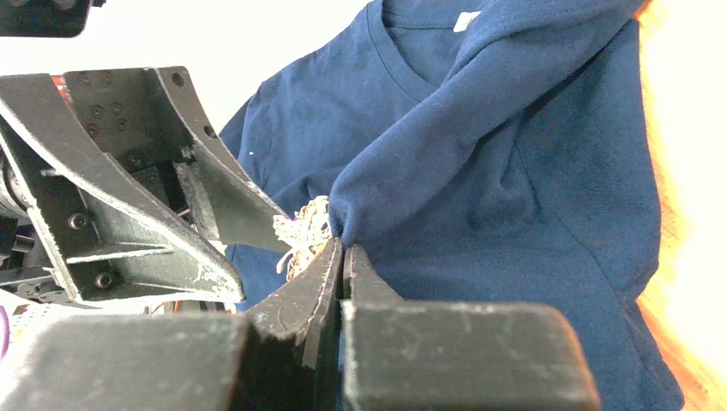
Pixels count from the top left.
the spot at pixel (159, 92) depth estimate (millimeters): 191
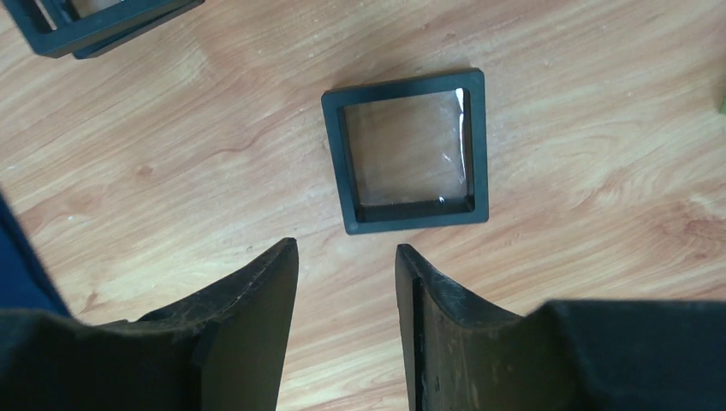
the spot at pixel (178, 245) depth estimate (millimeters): 218
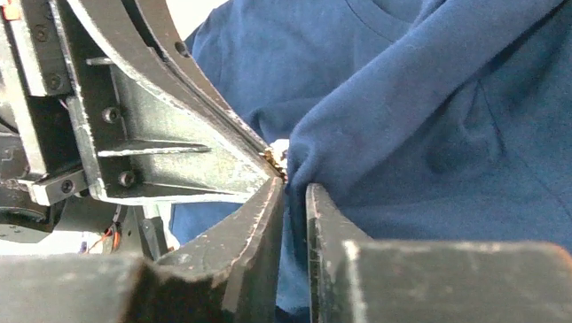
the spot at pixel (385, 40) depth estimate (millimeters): 224
